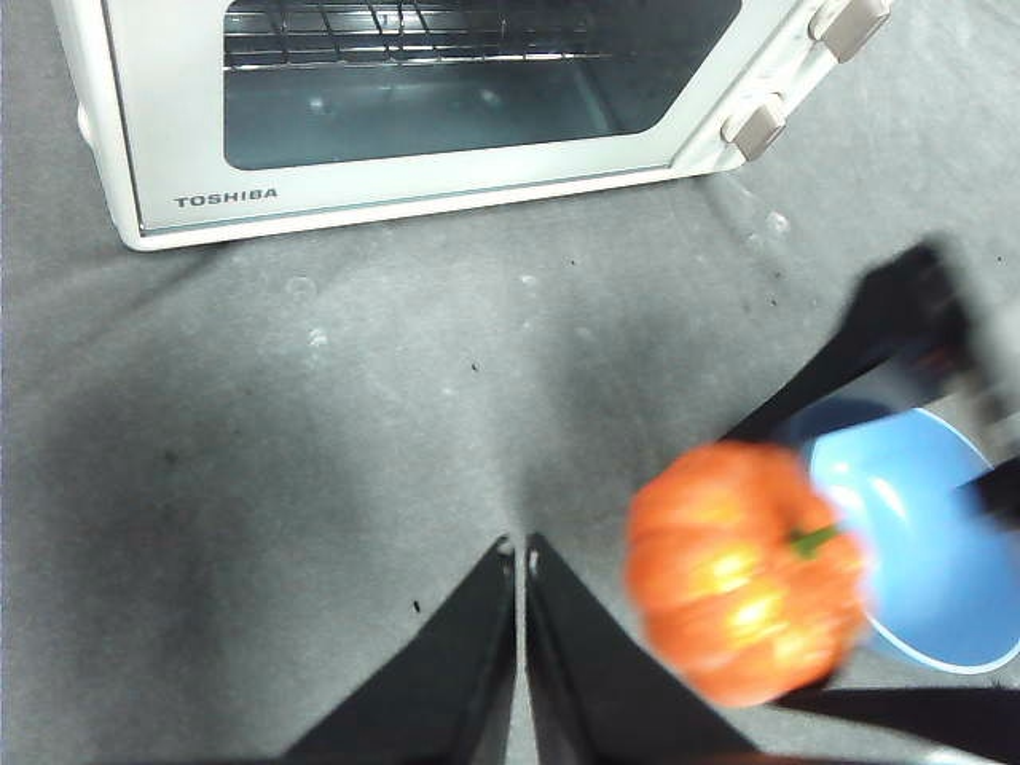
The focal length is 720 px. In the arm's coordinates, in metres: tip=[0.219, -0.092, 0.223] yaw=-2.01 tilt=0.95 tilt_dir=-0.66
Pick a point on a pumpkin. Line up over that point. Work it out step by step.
Pumpkin: pixel (745, 572)
Going straight down, the gripper lands at: (381, 721)
Error right in the picture ~ 0.080 m
Error up in the picture ~ 0.022 m
Picture right, in the arm's axes = (cos(yaw), sin(yaw)) = (cos(-2.01), sin(-2.01)) = (-0.425, -0.905)
Picture up, in the arm's axes = (-sin(yaw), cos(yaw)) = (0.905, -0.425)
Move = error right * picture right + error up * picture up = 0.080 * (-0.425, -0.905) + 0.022 * (0.905, -0.425) = (-0.014, -0.082) m
Goal = tip + move = (0.219, -0.092) + (-0.014, -0.082) = (0.205, -0.174) m
Length of the move = sqrt((-0.014)**2 + (-0.082)**2) = 0.083 m
Lined up to begin with (within 0.02 m)? 0.083 >= 0.02, so no
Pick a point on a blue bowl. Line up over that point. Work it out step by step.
Blue bowl: pixel (944, 574)
Going straight down, the gripper lands at: (381, 721)
Error right in the picture ~ 0.294 m
Error up in the picture ~ 0.081 m
Picture right, in the arm's axes = (cos(yaw), sin(yaw)) = (cos(-2.01), sin(-2.01)) = (-0.425, -0.905)
Picture up, in the arm's axes = (-sin(yaw), cos(yaw)) = (0.905, -0.425)
Move = error right * picture right + error up * picture up = 0.294 * (-0.425, -0.905) + 0.081 * (0.905, -0.425) = (-0.052, -0.300) m
Goal = tip + move = (0.219, -0.092) + (-0.052, -0.300) = (0.167, -0.392) m
Length of the move = sqrt((-0.052)**2 + (-0.300)**2) = 0.304 m
Lined up to begin with (within 0.02 m)? 0.304 >= 0.02, so no
